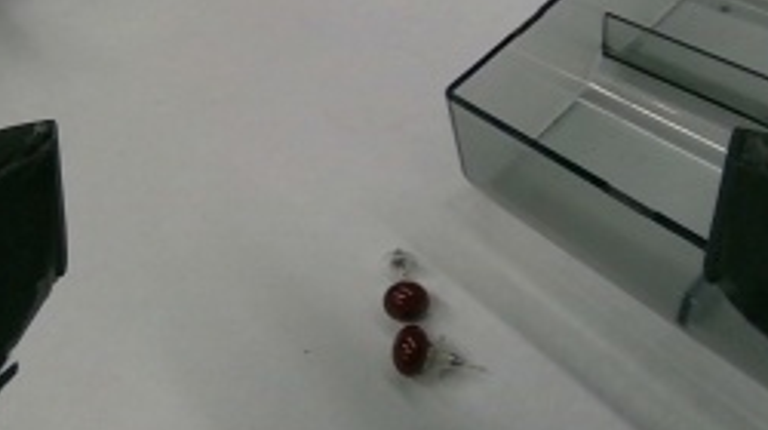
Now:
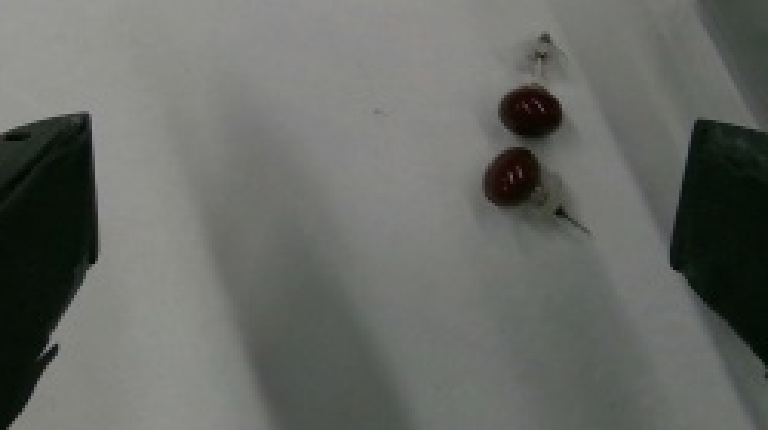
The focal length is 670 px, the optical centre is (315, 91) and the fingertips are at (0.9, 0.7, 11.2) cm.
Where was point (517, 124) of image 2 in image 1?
[400, 312]
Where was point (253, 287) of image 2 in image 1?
out of view
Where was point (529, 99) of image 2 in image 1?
[399, 288]
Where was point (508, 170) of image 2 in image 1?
[403, 343]
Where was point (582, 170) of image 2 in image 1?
[462, 327]
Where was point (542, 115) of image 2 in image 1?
[411, 296]
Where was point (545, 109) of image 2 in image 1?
[412, 291]
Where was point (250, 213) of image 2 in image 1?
out of view
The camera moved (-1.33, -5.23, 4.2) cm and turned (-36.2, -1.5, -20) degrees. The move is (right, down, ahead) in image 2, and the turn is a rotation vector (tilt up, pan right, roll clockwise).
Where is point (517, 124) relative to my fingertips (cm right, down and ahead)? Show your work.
Same point in image 1: (400, 312)
Lens distortion: small
With the camera's turn undone = (400, 312) rotated by (36.2, 1.5, 20) degrees = (412, -98)
Disparity in y = -98 - 124 = -222 px
Pixels from centre = -98 - 91 = -189 px
Depth = (focal length * move down - pixels from centre * move ahead) / disparity = (670 * (-5.23) - (-189) * 4.2) / (-222) = (-3504.1 - (-793.8)) / (-222) = -2710.3 / (-222) = 12.2 cm
Right of the camera = (x - centre x) * depth / focal length = (517 - 315) * 12.2 / 670 = 3.7 cm
Down from the camera = (y - centre y) * depth / focal length = (124 - 91) * 12.2 / 670 = 0.6 cm
From the fingertips = (right, down, depth) - fingertips = (3.7, 0.6, 12.2) - (0.9, 0.7, 11.2) = (2.8, -0.1, 1.0) cm
Between the fingers? maybe
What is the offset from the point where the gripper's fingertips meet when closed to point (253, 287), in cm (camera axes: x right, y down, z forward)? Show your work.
Same point in image 1: out of view, so can't triangulate
Depth by eye ≈ 12.8 cm
Right of the camera = (x - centre x) * depth / focal length = (253 - 315) * 12.8 / 670 = -1.2 cm
Down from the camera = (y - centre y) * depth / focal length = (287 - 91) * 12.8 / 670 = 3.7 cm
From the fingertips = (right, down, depth) - fingertips = (-1.2, 3.7, 12.8) - (0.9, 0.7, 11.2) = (-2.1, 3.0, 1.6) cm
Between the fingers? no
